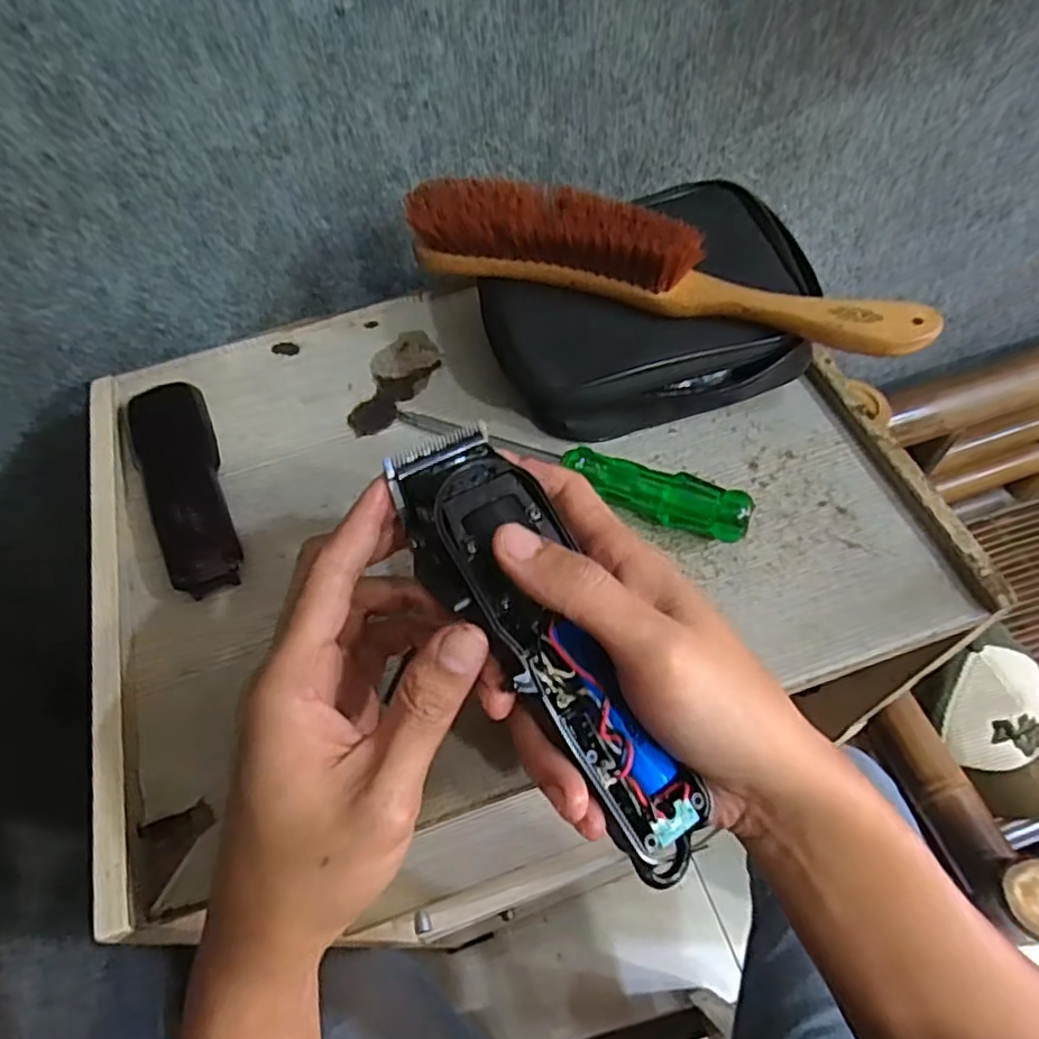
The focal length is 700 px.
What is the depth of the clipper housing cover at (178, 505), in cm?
37.2
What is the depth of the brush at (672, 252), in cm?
35.0
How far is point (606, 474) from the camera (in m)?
0.347
